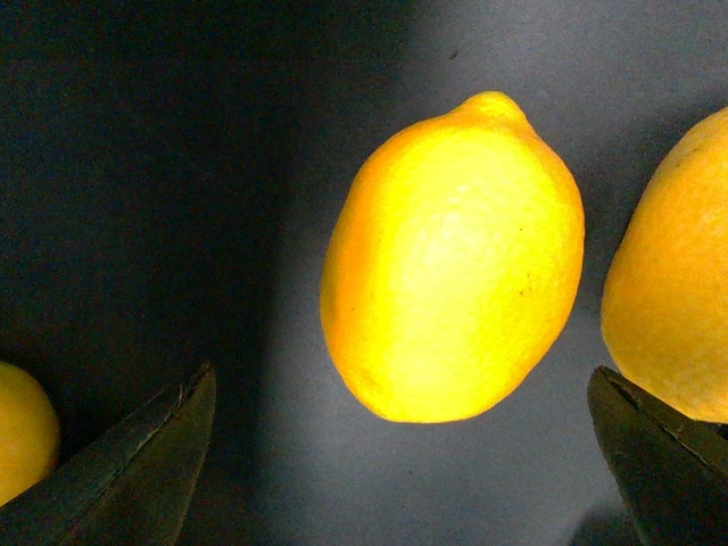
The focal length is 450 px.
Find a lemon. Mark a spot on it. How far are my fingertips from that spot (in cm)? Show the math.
Where the fingertips would meet: at (399, 380), depth ≈ 10.0 cm
Lemon: at (455, 262), depth ≈ 9.2 cm
Ahead = object depth − fingertip depth = 9.2 − 10.0 = -0.8 cm
Right of the fingertips ≈ 1.1 cm
Down from the fingertips ≈ -2.6 cm
Total distance = √(ahead² + right² + down²) = √((-0.8)² + 1.1² + (-2.6)²) = 2.9 cm
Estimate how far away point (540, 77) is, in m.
0.13
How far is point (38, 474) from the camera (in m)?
0.20
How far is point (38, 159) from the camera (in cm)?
18.7
